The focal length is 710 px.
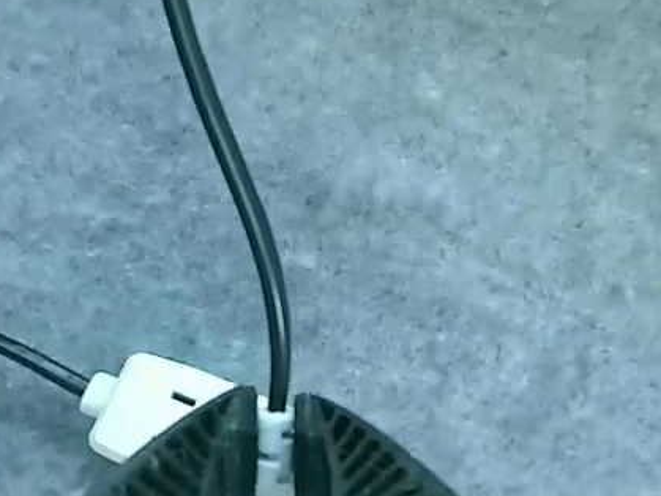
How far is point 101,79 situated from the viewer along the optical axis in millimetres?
230

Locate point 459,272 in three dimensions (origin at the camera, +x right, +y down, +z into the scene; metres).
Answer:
(0.038, 0.007, 0.206)

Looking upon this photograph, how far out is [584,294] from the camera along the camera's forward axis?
20.4 cm

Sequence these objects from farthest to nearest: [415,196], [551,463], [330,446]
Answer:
1. [415,196]
2. [551,463]
3. [330,446]

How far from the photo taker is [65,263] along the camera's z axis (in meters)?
0.211

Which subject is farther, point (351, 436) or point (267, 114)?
point (267, 114)

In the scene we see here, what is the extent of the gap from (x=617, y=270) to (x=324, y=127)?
3.81 inches

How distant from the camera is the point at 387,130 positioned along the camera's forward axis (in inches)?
8.72

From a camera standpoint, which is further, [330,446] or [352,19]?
[352,19]

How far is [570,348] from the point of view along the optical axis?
19.9 centimetres

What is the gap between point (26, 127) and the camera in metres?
0.226

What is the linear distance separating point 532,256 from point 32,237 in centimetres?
14.8

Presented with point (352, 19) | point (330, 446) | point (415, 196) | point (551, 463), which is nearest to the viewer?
point (330, 446)

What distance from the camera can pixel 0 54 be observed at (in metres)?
0.234

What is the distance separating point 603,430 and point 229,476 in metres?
0.120

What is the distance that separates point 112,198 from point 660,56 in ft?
0.577

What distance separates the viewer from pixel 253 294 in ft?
0.676

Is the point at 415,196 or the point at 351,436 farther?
the point at 415,196

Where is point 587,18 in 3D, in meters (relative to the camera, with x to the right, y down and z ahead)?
(0.082, -0.073, 0.233)

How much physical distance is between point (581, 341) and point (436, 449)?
0.167 ft

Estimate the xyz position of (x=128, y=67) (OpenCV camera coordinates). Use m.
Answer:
(-0.065, -0.058, 0.231)

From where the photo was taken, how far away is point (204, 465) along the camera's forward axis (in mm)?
106

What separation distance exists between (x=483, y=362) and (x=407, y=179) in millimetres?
59
